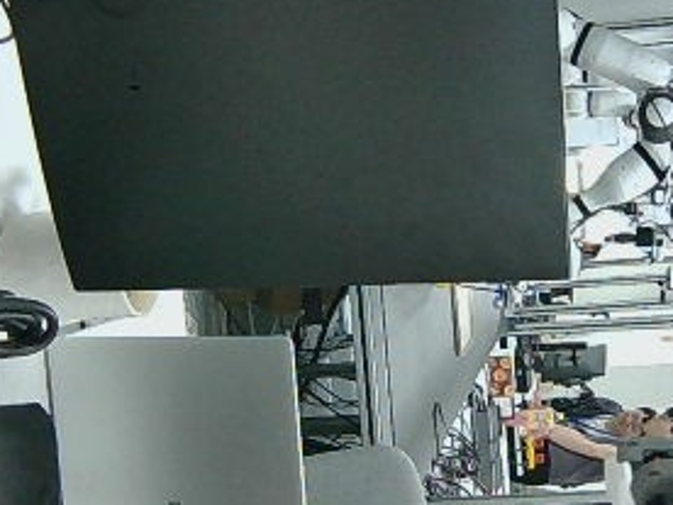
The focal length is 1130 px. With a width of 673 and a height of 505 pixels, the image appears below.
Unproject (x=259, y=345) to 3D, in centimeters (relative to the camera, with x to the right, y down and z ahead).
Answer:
(-5.5, 6.7, 83.2)

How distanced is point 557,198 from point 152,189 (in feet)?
0.857

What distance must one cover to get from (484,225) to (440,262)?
0.128ft

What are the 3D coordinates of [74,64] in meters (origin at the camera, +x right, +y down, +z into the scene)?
(-0.163, -0.118, 0.735)

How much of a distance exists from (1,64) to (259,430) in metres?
0.337

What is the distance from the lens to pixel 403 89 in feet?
2.233

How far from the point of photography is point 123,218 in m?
0.763

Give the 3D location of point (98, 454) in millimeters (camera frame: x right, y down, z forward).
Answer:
(-173, 149, 853)

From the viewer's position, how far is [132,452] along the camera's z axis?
2.787ft

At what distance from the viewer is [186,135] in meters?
0.728

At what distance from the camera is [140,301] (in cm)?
96.9

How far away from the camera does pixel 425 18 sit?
0.662 metres

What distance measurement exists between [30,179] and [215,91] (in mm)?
273

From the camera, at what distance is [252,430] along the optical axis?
83.5 cm

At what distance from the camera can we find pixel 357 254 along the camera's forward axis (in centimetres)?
72.8

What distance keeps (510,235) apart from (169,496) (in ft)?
1.098

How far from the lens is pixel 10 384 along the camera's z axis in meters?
0.840
